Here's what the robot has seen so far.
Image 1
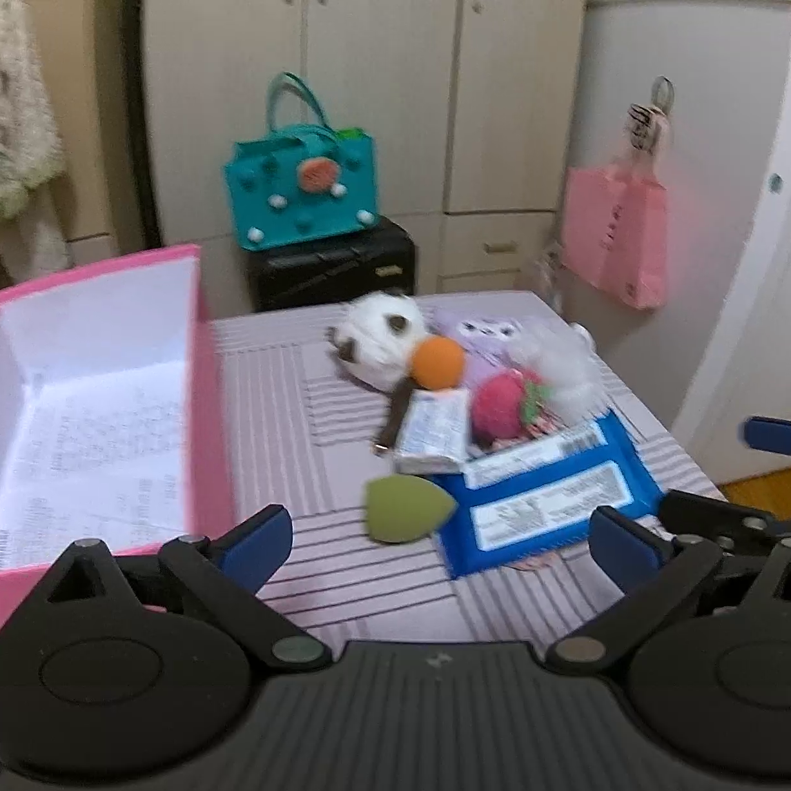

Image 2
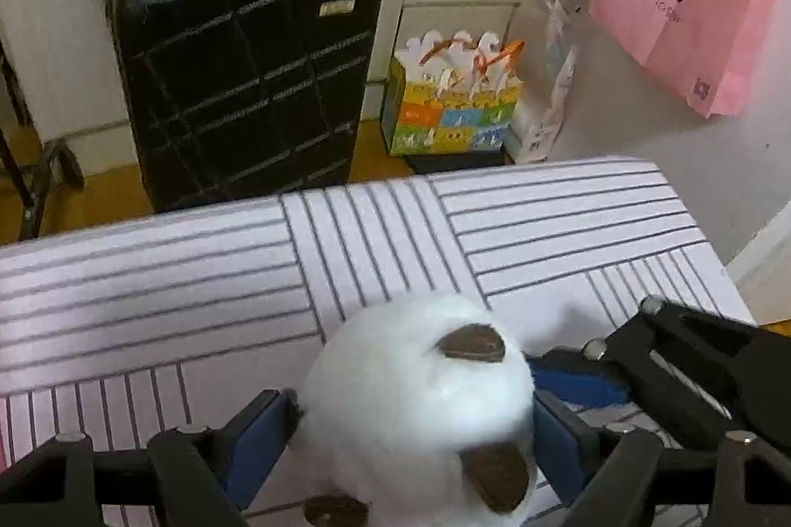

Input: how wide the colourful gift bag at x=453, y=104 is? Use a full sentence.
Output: The real-world width of the colourful gift bag at x=453, y=104 is close to 27 centimeters.
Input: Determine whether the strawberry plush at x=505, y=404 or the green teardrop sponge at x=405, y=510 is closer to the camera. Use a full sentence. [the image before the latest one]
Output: From the camera's viewpoint, the closer of the strawberry plush at x=505, y=404 and the green teardrop sponge at x=405, y=510 is the green teardrop sponge.
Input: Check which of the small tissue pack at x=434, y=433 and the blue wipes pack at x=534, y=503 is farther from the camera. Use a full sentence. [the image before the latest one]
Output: Of the small tissue pack at x=434, y=433 and the blue wipes pack at x=534, y=503, the one farther from the camera is the small tissue pack.
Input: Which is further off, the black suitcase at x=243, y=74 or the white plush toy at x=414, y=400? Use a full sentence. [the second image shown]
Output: Measured from the camera, the farther of the black suitcase at x=243, y=74 and the white plush toy at x=414, y=400 is the black suitcase.
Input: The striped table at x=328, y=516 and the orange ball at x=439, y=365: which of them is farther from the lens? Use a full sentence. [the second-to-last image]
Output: Of the striped table at x=328, y=516 and the orange ball at x=439, y=365, the one sitting further away is the orange ball.
